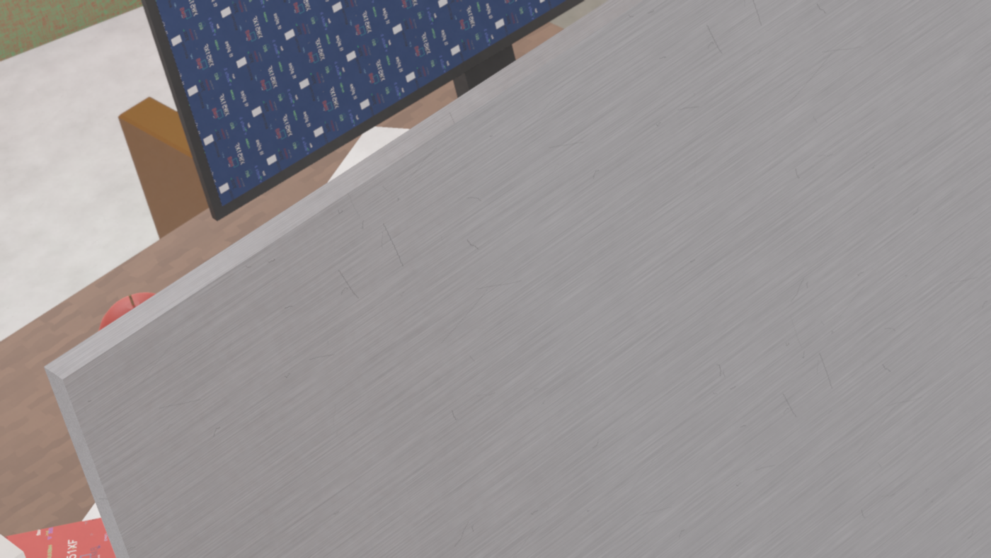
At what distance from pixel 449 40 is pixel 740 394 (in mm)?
732

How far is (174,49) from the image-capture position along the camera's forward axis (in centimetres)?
266.2

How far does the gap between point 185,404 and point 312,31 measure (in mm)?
909

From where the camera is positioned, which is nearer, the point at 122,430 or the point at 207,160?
the point at 122,430

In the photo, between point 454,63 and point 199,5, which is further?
point 454,63

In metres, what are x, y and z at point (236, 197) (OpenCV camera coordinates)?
(-0.224, -0.071, 2.760)

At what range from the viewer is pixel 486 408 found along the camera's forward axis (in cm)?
204.5

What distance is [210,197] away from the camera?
274.4cm

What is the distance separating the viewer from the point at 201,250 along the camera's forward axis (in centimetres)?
294.3

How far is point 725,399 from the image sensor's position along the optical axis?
2.193m

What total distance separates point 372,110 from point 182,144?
1.487m

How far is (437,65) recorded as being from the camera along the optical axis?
9.322 ft

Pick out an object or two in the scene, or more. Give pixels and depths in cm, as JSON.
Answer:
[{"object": "monitor", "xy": [317, 74], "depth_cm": 276.3}]

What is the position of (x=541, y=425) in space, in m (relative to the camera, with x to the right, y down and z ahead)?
(0.030, 0.096, 2.084)

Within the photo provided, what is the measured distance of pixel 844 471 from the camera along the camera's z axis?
2307 millimetres

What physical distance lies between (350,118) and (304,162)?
0.189ft

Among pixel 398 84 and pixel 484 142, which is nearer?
pixel 484 142

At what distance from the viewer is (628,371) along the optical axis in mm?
2120
